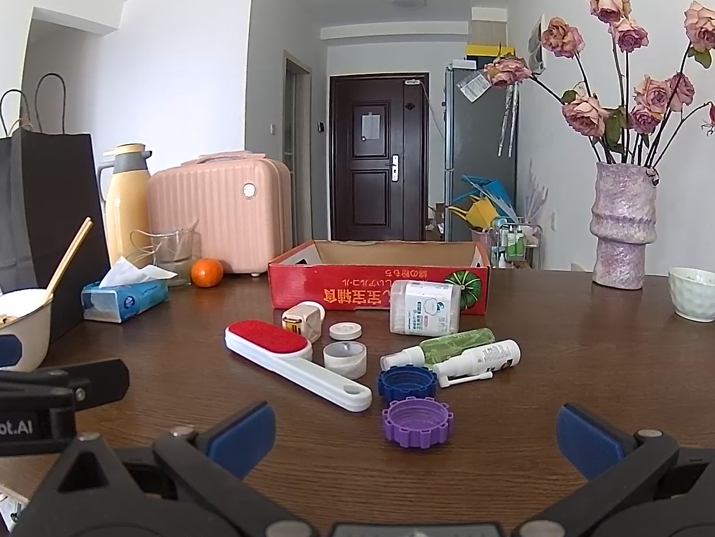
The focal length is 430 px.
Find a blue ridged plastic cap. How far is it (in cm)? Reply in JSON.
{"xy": [401, 383], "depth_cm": 40.2}
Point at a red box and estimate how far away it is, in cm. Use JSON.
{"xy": [346, 275], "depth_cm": 61.1}
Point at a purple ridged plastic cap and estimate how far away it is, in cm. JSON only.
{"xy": [414, 422], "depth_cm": 32.8}
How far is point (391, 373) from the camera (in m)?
0.399
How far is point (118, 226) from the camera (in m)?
0.796
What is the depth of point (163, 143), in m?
2.758
